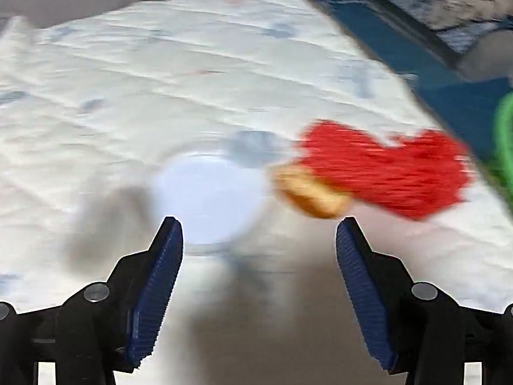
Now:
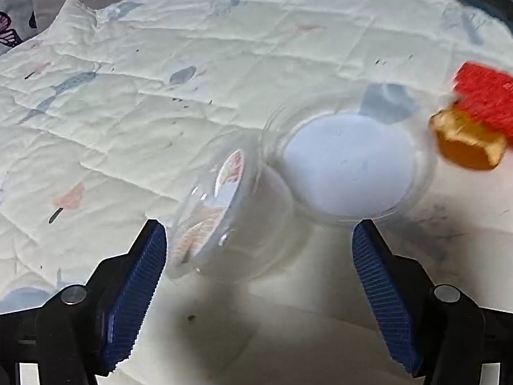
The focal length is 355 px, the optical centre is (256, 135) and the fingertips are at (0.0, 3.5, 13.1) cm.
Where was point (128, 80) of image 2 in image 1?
[48, 104]
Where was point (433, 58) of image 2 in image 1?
[312, 109]
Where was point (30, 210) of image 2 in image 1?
out of view
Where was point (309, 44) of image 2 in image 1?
[203, 87]
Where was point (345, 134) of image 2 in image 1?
[203, 174]
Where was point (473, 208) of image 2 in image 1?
[307, 250]
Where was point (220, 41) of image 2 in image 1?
[129, 77]
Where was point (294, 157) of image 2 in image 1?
[157, 189]
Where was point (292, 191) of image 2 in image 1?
[143, 218]
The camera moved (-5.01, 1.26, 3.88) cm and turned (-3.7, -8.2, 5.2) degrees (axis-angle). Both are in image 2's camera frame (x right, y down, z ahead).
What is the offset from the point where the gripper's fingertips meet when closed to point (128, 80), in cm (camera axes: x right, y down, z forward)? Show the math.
Match in image 1: (48, 104)
Lens distortion: too large to triangulate
Estimated depth ≈ 28.4 cm
Right of the camera ≈ -10.9 cm
Down from the camera ≈ -4.7 cm
Offset = (right, down, depth) - fingertips = (-10.9, -4.7, 28.4) - (0.0, 3.5, 13.1) = (-10.9, -8.2, 15.3) cm
Is that point where the fingertips would close? no
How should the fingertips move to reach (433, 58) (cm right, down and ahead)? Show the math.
Match in image 1: (312, 109)
Lens distortion: too large to triangulate
Estimated depth ≈ 24.5 cm
Right of the camera ≈ 13.7 cm
Down from the camera ≈ -6.0 cm
Offset = (right, down, depth) - fingertips = (13.7, -6.0, 24.5) - (0.0, 3.5, 13.1) = (13.7, -9.5, 11.4) cm
Is that point where the fingertips would close? no
